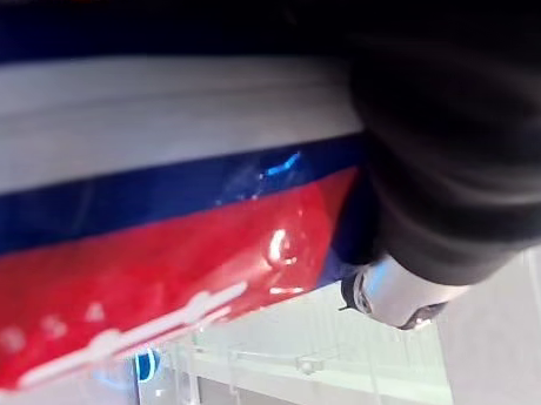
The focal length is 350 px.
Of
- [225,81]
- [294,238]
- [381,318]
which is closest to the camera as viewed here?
[225,81]

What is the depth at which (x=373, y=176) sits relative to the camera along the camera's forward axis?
75 mm

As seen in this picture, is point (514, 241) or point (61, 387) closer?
point (514, 241)

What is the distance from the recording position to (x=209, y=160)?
7.0 centimetres

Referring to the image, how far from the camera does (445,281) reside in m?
0.09

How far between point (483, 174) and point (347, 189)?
27 millimetres

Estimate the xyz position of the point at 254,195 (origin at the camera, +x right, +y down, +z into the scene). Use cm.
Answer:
(-0.3, -0.1, 7.9)

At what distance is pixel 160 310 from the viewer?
8.0 cm

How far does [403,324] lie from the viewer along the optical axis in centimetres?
10.9

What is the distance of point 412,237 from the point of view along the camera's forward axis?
81 millimetres

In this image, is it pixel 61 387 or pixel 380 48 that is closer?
pixel 380 48

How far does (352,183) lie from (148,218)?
0.137 ft

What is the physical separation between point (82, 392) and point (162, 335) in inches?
13.77

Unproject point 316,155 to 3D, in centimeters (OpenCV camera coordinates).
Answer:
(0.9, -0.9, 7.0)

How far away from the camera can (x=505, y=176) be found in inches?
2.38

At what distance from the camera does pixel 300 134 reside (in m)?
0.07

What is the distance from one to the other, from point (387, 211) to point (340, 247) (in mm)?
15

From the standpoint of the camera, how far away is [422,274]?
0.296ft

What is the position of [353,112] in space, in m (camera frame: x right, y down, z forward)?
(0.016, -0.017, 0.068)

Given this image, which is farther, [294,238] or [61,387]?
[61,387]

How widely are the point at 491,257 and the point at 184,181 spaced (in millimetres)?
70

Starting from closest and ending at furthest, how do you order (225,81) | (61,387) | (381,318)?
(225,81) → (381,318) → (61,387)

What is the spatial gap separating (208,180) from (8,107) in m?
0.03
